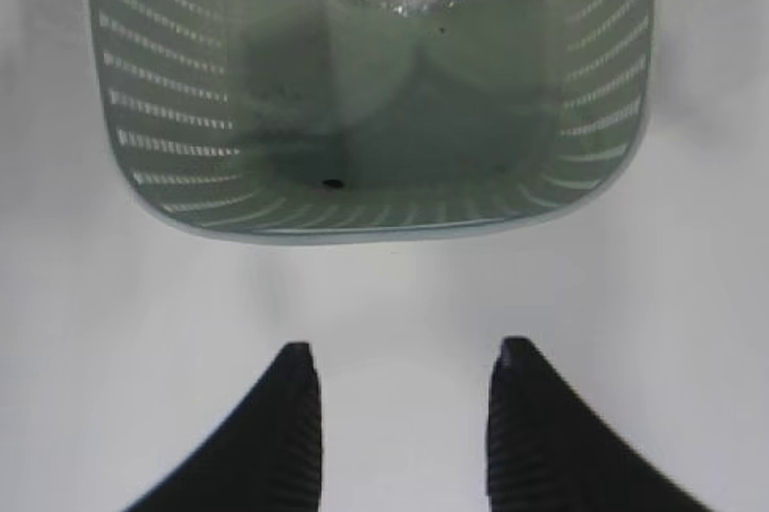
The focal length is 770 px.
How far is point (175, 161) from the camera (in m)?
0.241
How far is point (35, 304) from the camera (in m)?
0.304
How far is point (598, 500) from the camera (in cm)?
7.6
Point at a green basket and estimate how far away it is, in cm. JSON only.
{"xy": [282, 111], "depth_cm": 29.9}
